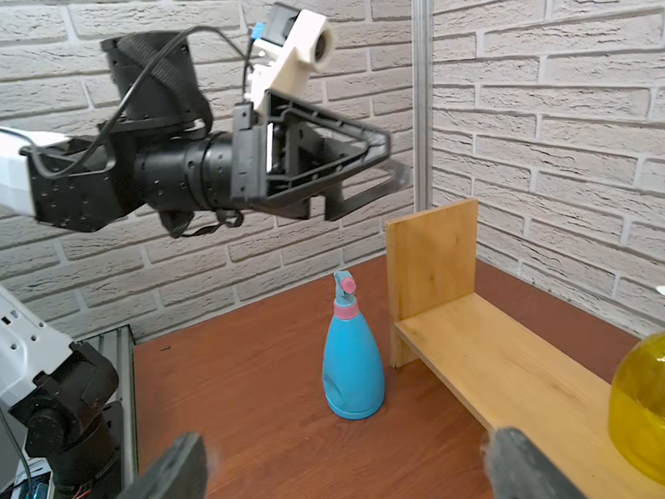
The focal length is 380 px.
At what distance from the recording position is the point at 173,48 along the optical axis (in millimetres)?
266

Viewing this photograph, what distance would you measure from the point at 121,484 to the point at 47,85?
21.87 inches

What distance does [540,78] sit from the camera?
65.4 centimetres

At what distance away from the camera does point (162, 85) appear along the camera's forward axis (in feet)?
0.89

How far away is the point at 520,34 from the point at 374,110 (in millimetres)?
337

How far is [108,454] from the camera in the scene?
1.573 ft

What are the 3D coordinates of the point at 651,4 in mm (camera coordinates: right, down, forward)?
(438, -312, 487)

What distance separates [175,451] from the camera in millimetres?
88

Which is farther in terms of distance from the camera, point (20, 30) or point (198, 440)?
point (20, 30)

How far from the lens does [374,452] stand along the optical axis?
1.529ft

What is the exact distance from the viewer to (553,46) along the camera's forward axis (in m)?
0.62

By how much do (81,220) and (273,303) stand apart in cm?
49.4

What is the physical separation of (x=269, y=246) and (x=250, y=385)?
13.09 inches

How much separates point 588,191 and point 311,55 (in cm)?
58.3

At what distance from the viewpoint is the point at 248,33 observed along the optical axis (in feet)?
2.37

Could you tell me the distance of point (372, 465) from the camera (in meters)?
0.45

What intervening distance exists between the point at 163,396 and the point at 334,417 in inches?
10.59

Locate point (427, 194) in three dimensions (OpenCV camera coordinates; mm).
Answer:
(256, -139, 1001)

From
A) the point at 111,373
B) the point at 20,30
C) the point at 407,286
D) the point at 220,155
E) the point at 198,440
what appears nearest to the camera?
the point at 198,440

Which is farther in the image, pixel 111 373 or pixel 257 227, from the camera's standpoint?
pixel 257 227

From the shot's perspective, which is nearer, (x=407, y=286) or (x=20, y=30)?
(x=407, y=286)

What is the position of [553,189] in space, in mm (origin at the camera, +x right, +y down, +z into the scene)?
(416, -107, 690)

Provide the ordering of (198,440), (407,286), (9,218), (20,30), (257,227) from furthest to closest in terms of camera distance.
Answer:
(257,227) > (9,218) > (20,30) > (407,286) > (198,440)
